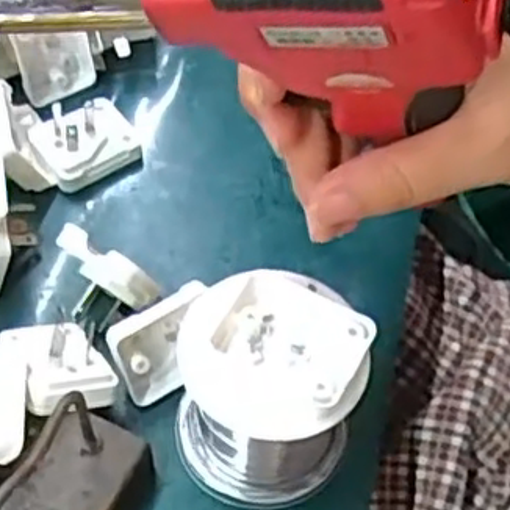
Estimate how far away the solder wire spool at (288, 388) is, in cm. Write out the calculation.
Endpoints: (275, 268), (275, 508)
Actual span ≈ 8.9 cm
Apparent span = 508 - 268 = 240 px
Focal length ≈ 900 px
Depth = focal length · actual span / apparent span = 900 · 8.9 / 240 = 33.4 cm
